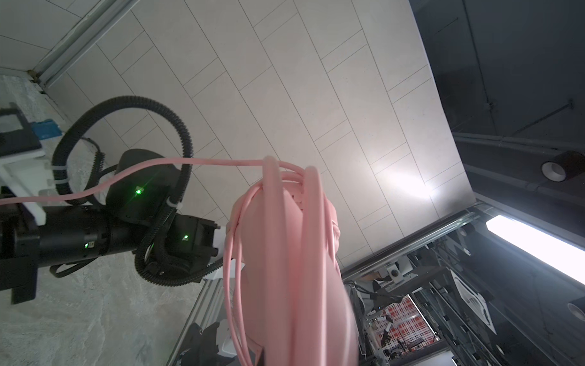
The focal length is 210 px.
Q: Answer this for the image: the surface at (200,344) closer to the camera than the surface at (228,348)?
A: Yep
Q: What is the direct line distance between the surface at (332,84) and the surface at (228,348)? Answer in cm.
A: About 68.8 cm
Q: How far is the surface at (235,188) from where the picture was taken? Answer in cm.
A: About 72.1 cm
Q: Depth of the surface at (385,253) from the viewer? Answer in cm.
A: About 77.7 cm
